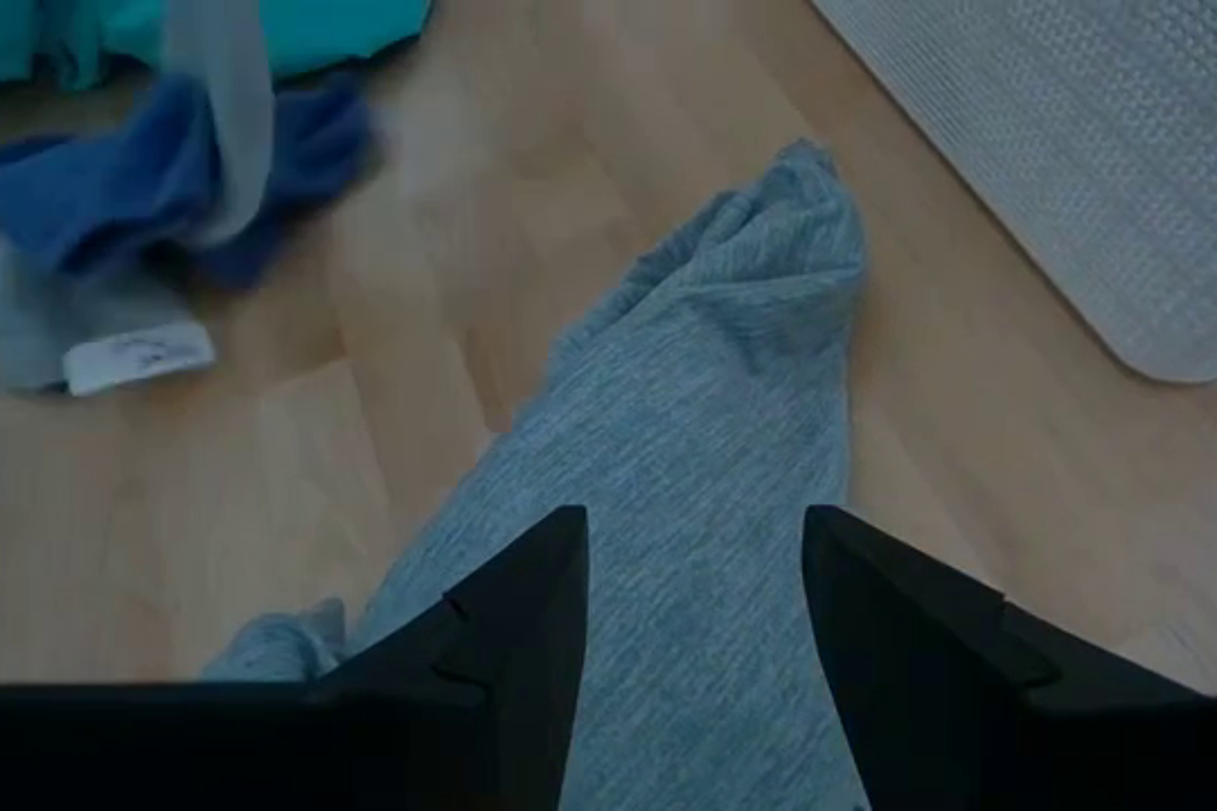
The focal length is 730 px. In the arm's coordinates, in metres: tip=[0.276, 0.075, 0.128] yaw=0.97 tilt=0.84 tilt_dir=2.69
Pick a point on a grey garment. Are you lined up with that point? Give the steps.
Grey garment: at (681, 435)
Where the gripper would land, going straight down: (721, 633)
Error right in the picture ≈ -0.008 m
Error up in the picture ≈ 0.053 m
Picture right, in the arm's axes = (cos(yaw), sin(yaw)) = (cos(0.97), sin(0.97)) = (0.565, 0.825)
Picture up, in the arm's axes = (-sin(yaw), cos(yaw)) = (-0.825, 0.565)
Move = error right · picture right + error up · picture up = -0.008 · (0.565, 0.825) + 0.053 · (-0.825, 0.565) = (-0.048, 0.023) m
Goal = tip + move = (0.276, 0.075) + (-0.048, 0.023) = (0.228, 0.098) m
Distance to move = √((-0.048)² + 0.023²) = 0.053 m
Lined up (within 0.02 m)? 0.053 ≥ 0.02, so no
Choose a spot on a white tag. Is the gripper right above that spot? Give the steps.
White tag: at (120, 359)
Where the gripper would land, going straight down: (721, 633)
Error right in the picture ≈ -0.240 m
Error up in the picture ≈ 0.118 m
Picture right, in the arm's axes = (cos(yaw), sin(yaw)) = (cos(0.97), sin(0.97)) = (0.565, 0.825)
Picture up, in the arm's axes = (-sin(yaw), cos(yaw)) = (-0.825, 0.565)
Move = error right · picture right + error up · picture up = -0.240 · (0.565, 0.825) + 0.118 · (-0.825, 0.565) = (-0.233, -0.131) m
Goal = tip + move = (0.276, 0.075) + (-0.233, -0.131) = (0.043, -0.056) m
Distance to move = √((-0.233)² + (-0.131)²) = 0.267 m
Lined up (within 0.02 m)? 0.267 ≥ 0.02, so no
